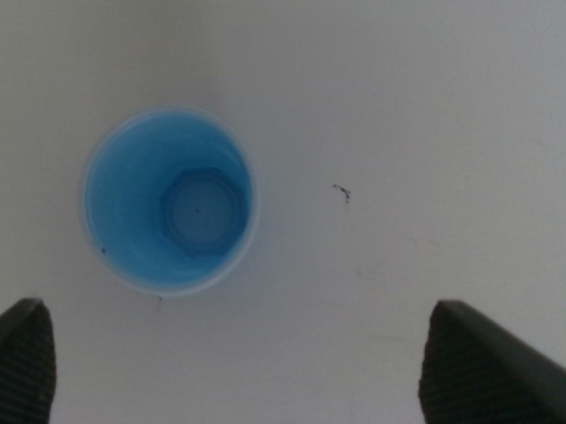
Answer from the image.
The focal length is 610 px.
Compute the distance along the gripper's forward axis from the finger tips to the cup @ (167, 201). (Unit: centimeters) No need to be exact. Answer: around 19 centimeters
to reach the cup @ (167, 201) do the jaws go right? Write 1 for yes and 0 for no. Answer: 0
